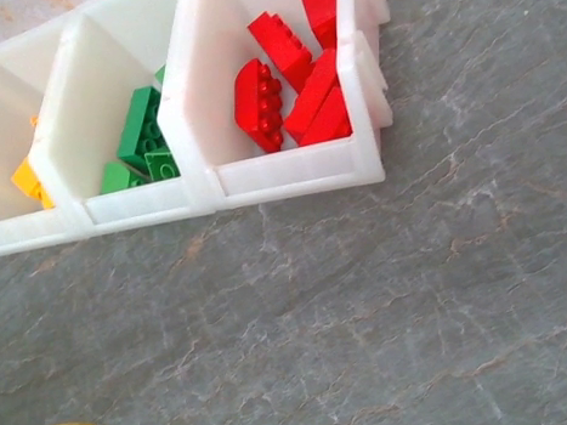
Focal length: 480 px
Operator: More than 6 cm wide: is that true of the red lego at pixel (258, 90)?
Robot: no
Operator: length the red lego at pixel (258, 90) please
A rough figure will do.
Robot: 6 cm
